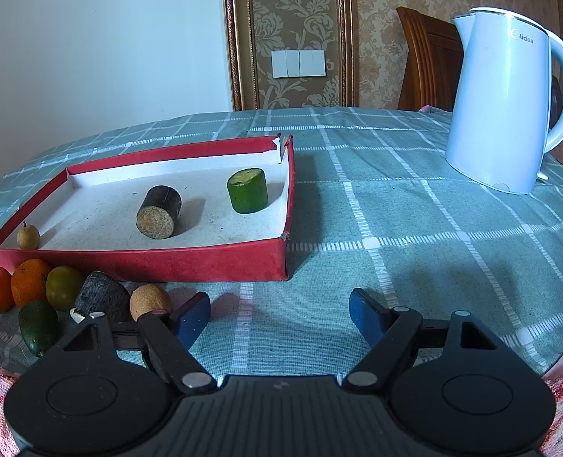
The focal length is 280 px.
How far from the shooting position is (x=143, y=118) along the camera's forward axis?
2.648 feet

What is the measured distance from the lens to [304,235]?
0.720 ft

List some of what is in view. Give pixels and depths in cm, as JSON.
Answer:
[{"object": "tablecloth", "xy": [415, 223], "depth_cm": 22.5}]

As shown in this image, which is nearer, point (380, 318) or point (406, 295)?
point (380, 318)

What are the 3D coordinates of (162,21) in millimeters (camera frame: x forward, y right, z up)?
(646, -371, 647)

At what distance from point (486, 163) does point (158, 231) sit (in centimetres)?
36.6

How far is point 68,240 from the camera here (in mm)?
225

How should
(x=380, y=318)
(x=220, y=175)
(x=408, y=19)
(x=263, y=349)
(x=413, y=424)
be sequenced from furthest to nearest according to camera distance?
1. (x=408, y=19)
2. (x=220, y=175)
3. (x=263, y=349)
4. (x=380, y=318)
5. (x=413, y=424)

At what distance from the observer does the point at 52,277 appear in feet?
0.472

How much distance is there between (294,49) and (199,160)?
0.644m

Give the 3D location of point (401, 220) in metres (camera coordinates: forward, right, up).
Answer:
(0.230, 0.104, 0.007)

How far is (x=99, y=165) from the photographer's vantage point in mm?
319

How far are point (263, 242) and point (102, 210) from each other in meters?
0.217

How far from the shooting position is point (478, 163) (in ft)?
0.924

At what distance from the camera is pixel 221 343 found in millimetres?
145

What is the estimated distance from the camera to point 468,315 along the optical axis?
0.259ft

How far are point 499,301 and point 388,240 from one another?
3.96 inches
